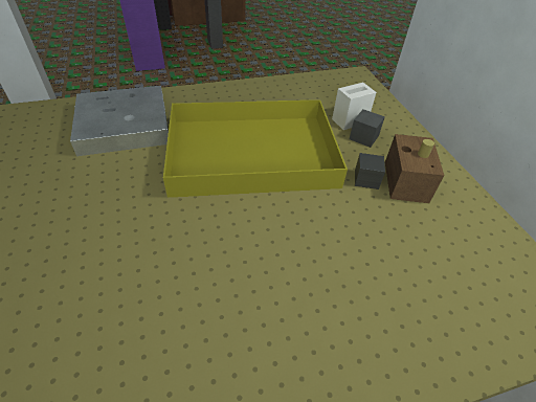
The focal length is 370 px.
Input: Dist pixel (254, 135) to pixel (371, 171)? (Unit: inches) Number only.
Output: 10.0
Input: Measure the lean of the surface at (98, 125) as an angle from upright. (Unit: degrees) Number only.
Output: 90
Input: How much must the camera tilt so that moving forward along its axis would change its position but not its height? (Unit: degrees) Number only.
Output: 47
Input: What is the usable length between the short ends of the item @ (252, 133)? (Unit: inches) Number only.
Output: 12.1
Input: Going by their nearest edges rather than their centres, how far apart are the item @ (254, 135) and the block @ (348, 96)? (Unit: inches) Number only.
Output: 1.3
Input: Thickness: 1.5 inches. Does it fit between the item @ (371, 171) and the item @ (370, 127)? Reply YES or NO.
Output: YES.
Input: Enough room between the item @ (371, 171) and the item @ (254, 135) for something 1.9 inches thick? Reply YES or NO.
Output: NO.
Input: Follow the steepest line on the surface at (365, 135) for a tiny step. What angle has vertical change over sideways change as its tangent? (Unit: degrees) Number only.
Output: 90
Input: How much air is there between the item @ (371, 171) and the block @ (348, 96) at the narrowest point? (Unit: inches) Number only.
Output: 5.1
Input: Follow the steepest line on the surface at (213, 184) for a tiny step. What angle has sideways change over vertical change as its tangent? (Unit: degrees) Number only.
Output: 0
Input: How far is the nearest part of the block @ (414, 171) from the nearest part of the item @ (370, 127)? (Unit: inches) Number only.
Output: 1.9
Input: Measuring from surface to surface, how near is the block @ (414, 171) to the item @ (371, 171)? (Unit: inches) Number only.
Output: 0.7
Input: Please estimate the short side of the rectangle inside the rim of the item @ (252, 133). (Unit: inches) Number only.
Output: 8.6
